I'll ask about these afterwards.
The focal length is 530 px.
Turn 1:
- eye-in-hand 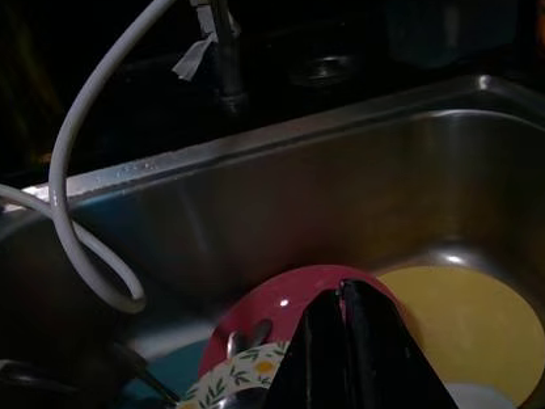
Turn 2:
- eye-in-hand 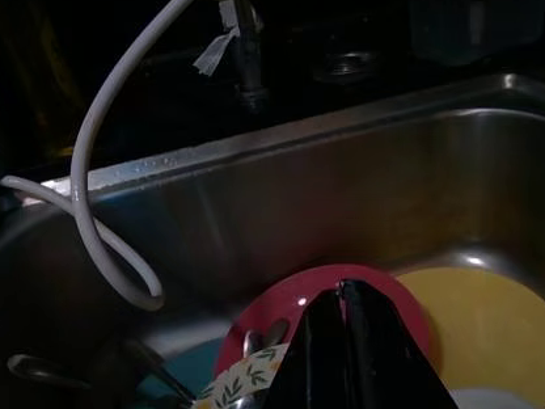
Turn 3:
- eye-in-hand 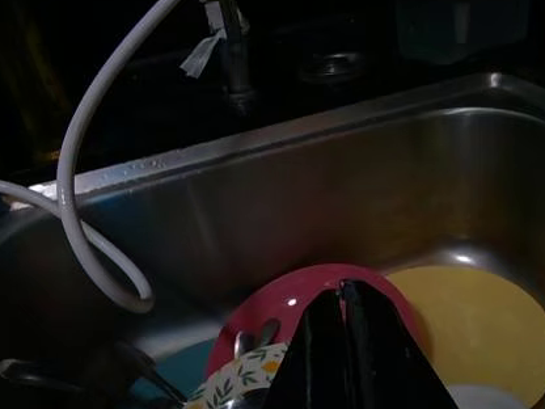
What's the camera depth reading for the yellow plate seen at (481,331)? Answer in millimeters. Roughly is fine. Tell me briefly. About 500 mm.
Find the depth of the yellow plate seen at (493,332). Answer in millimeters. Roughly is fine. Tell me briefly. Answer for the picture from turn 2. It's roughly 497 mm from the lens.
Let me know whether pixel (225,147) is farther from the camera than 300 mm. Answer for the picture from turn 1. Yes
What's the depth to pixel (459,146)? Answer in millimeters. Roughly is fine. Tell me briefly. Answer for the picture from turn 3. Approximately 536 mm.
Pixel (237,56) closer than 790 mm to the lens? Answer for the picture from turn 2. Yes
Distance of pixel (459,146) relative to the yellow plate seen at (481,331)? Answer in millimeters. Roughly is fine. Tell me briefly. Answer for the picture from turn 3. It comes to 186 mm.
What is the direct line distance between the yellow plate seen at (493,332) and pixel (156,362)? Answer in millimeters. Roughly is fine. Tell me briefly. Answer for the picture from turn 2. 342 mm
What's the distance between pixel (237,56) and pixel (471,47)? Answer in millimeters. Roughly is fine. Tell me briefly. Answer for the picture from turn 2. The distance is about 243 mm.
